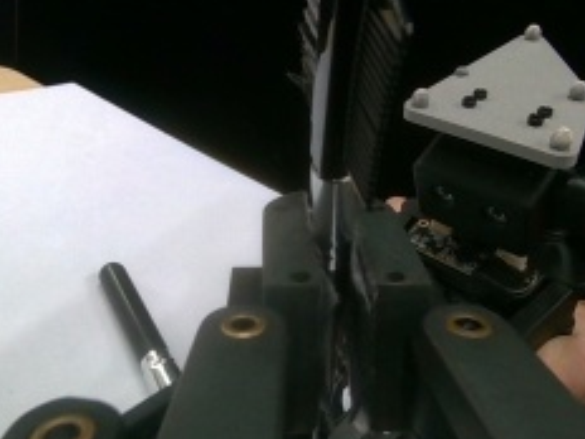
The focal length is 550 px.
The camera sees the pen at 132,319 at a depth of 0.297 metres.
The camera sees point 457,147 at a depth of 0.189 metres.
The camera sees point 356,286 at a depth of 0.085 metres.
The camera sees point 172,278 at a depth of 0.361 metres.
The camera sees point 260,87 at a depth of 1.001 metres.
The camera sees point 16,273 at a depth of 0.310 metres.
